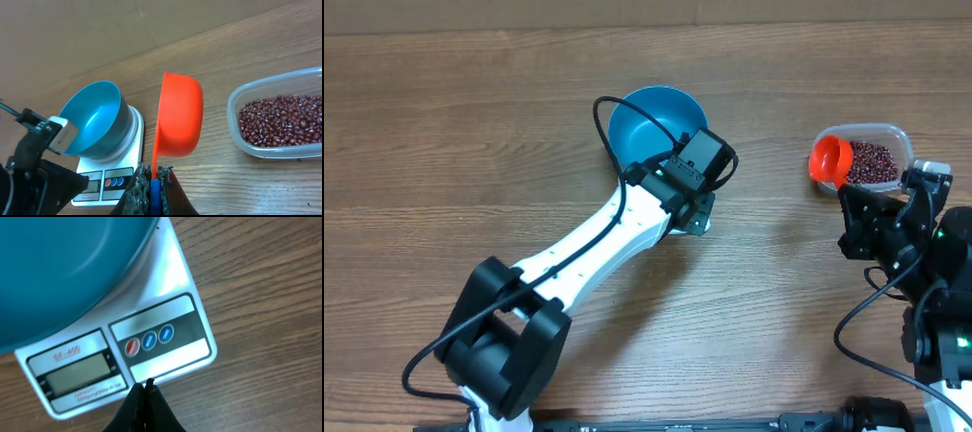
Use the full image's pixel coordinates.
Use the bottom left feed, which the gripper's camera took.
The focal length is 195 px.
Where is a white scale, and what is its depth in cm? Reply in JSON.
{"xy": [159, 336], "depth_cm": 15.2}
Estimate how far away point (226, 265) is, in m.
0.164
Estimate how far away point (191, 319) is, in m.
0.149
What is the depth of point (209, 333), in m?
0.152
